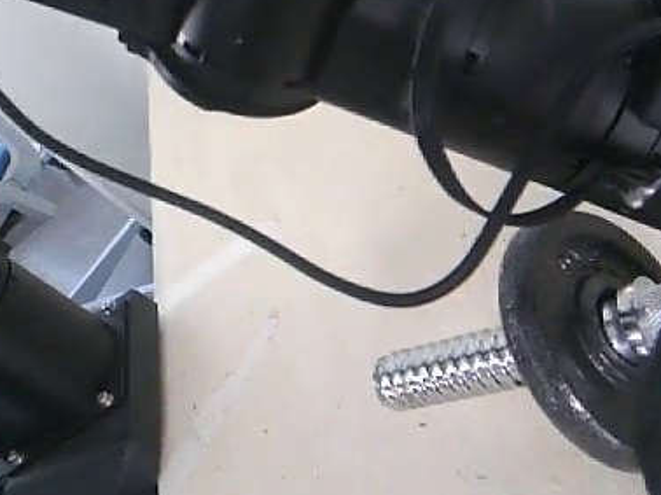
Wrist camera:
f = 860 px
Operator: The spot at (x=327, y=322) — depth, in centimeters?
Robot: ~47.7 cm.
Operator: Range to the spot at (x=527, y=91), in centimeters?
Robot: ~21.4 cm.
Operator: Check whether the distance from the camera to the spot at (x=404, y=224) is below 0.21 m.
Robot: No.
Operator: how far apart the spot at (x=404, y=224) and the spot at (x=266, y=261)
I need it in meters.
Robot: ~0.100 m.
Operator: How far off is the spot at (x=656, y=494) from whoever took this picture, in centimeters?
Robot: ~11.9 cm.
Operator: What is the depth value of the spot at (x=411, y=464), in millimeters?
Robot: ~395 mm.
